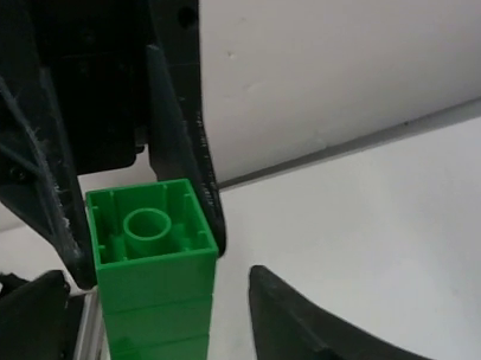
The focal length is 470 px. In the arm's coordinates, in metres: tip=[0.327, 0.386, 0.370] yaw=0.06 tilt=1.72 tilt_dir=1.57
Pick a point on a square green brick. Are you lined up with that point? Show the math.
Square green brick: at (178, 355)
Spot straight below the gripper: (157, 277)
Gap right in the picture ≈ -0.002 m
Gap up in the picture ≈ -0.015 m
Picture right, in the arm's axes = (cos(yaw), sin(yaw)) = (cos(0.06), sin(0.06)) = (0.998, 0.060)
Picture up, in the arm's axes = (-sin(yaw), cos(yaw)) = (-0.060, 0.998)
Move = gap right × picture right + gap up × picture up = -0.002 × (0.998, 0.060) + (-0.015) × (-0.060, 0.998) = (-0.001, -0.015) m
New position = tip + move = (0.327, 0.386) + (-0.001, -0.015) = (0.326, 0.371) m
Distance to move = √((-0.001)² + (-0.015)²) = 0.015 m
Lined up (within 0.02 m)? 0.015 < 0.02, so yes
